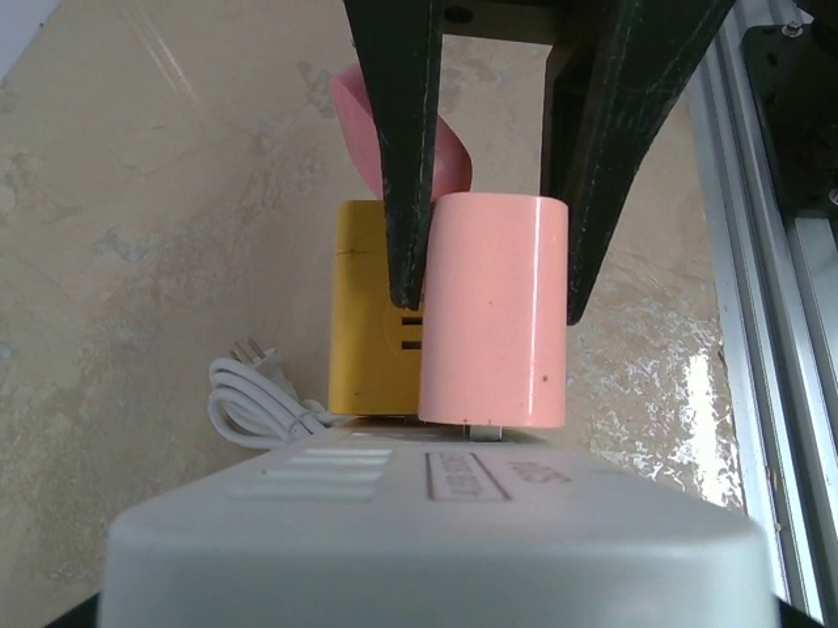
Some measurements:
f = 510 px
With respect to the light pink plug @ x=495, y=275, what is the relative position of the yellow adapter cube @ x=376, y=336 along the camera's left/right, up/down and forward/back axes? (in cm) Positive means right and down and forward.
-2.4, 1.2, 3.6

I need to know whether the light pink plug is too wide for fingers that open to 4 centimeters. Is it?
No

